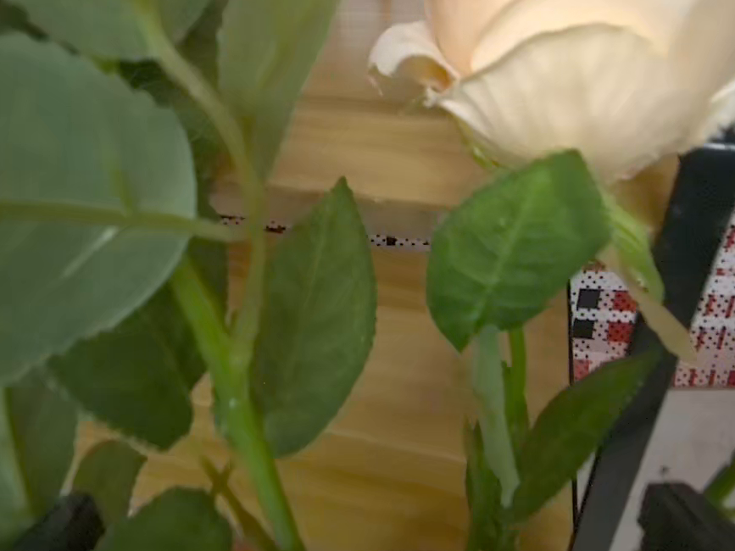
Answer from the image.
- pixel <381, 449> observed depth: 29.1 centimeters
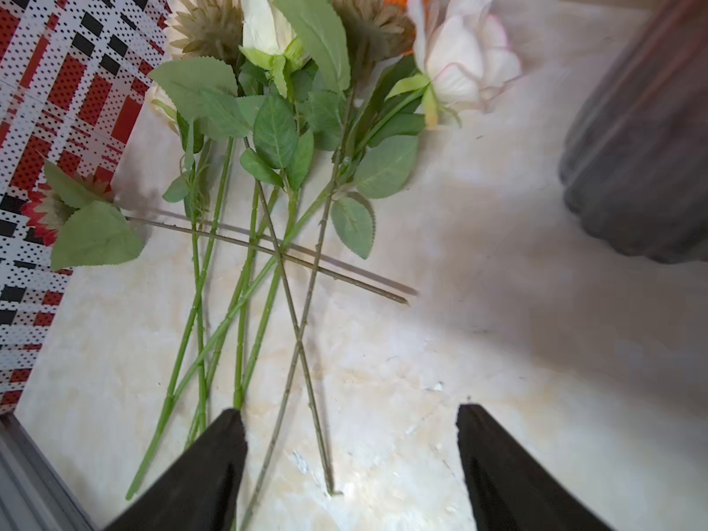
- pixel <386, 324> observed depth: 22.6 centimeters
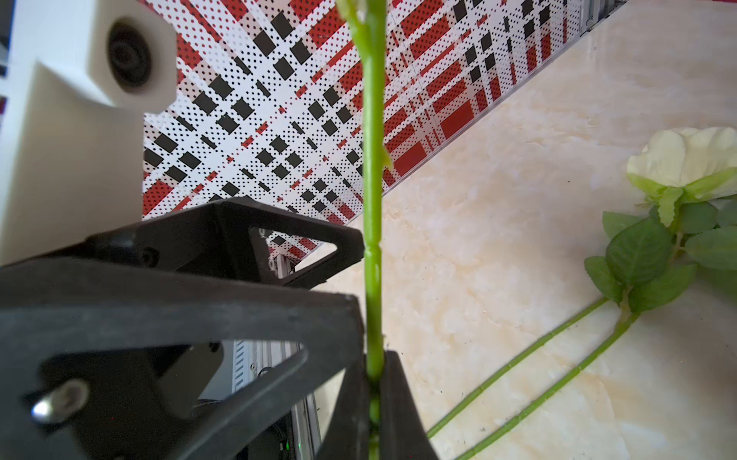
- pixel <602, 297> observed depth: 24.8 centimeters
